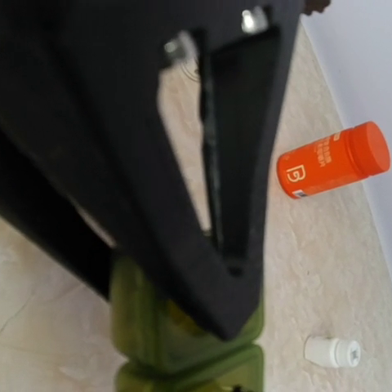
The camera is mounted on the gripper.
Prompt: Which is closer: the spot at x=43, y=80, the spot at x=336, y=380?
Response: The spot at x=43, y=80 is closest.

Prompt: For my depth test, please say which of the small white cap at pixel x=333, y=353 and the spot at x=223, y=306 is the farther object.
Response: The small white cap at pixel x=333, y=353 is the more distant one.

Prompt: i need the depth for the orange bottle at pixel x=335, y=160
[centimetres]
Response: The orange bottle at pixel x=335, y=160 sits about 39.1 centimeters away.

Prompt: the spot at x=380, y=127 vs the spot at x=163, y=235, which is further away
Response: The spot at x=380, y=127, I'd say.

